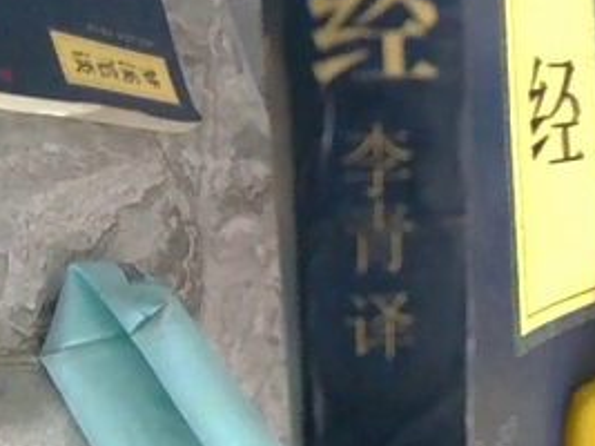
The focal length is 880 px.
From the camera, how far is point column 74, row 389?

40.2 centimeters.

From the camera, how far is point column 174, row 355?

40.1 centimeters.

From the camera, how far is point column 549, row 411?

12.7 centimeters.

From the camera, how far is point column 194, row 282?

51.9 centimeters.

